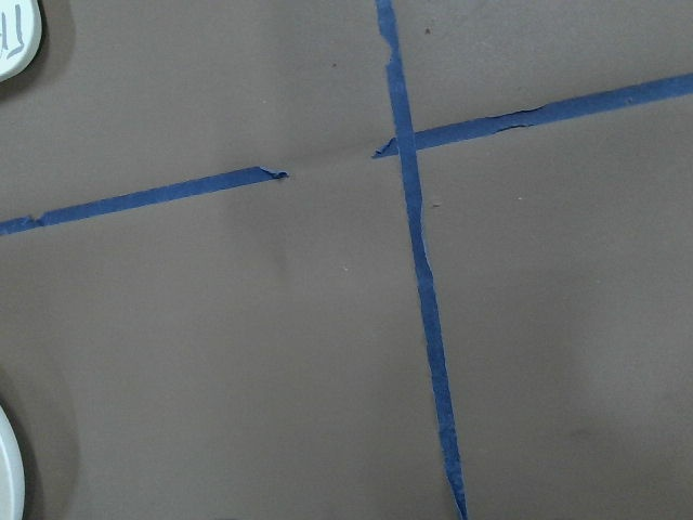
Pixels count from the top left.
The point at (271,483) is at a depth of 32.1 cm.
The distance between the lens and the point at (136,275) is 33.5 cm.
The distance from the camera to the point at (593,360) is 26.6 cm.
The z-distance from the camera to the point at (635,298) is 25.9 cm.
